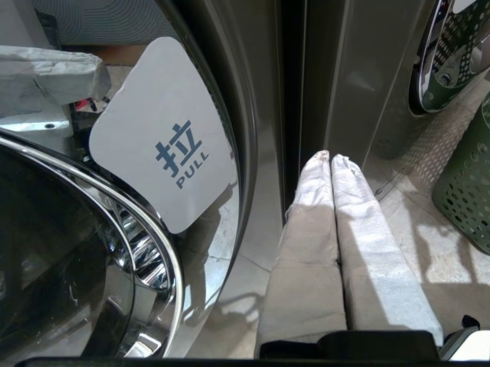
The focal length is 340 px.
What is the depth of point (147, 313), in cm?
24.1
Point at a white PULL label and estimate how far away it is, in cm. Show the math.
Position in the image: (159, 144)
Opposite edges: (126, 181), (208, 93)
Apparent size = √((208 - 126)² + (181 - 93)²) = 120 px
Real size ≈ 5.2 cm
Depth = focal length × real size / apparent size = 340 × 5.2 / 120 = 14.7 cm
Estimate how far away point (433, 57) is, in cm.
31.4
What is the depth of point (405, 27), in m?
0.241
